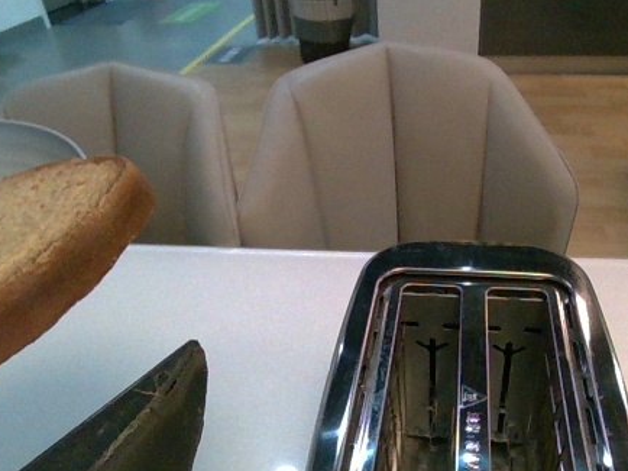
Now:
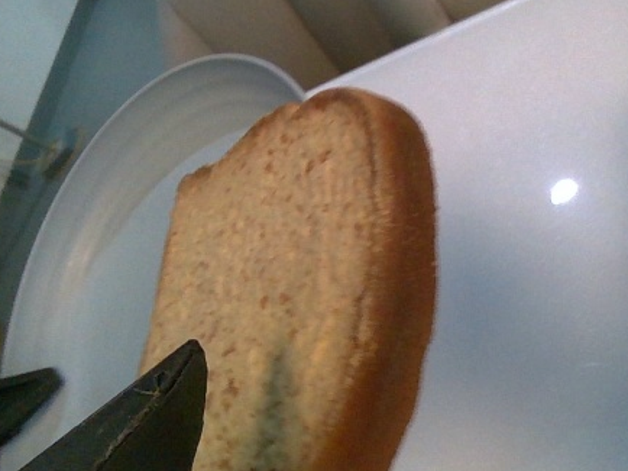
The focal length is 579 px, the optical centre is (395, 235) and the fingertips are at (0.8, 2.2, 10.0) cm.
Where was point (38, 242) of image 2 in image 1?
out of view
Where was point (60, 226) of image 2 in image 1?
out of view
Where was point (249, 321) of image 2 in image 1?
out of view
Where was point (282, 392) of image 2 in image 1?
out of view
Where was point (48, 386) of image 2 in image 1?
out of view
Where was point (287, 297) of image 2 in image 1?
out of view
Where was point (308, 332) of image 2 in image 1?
out of view
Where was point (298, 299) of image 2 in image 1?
[4, 247]
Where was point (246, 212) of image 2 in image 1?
out of view
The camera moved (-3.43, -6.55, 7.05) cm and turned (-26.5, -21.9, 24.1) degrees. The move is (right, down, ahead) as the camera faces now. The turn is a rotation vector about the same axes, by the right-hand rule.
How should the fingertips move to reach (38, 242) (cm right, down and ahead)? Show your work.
Same point in image 1: out of view, so can't triangulate
Estimated depth ≈ 29.0 cm
Right of the camera ≈ -18.1 cm
Down from the camera ≈ 0.4 cm
From the fingertips = (right, down, depth) - fingertips = (-18.1, 0.4, 29.0) - (0.8, 2.2, 10.0) = (-18.9, -1.8, 19.0) cm
Would closing now pinch that exact spot? no
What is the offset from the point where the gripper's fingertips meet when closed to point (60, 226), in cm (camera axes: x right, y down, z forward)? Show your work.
Same point in image 1: out of view, so can't triangulate
Estimated depth ≈ 29.3 cm
Right of the camera ≈ -17.1 cm
Down from the camera ≈ -0.4 cm
From the fingertips = (right, down, depth) - fingertips = (-17.1, -0.4, 29.3) - (0.8, 2.2, 10.0) = (-17.9, -2.6, 19.3) cm
Would closing now pinch that exact spot? no
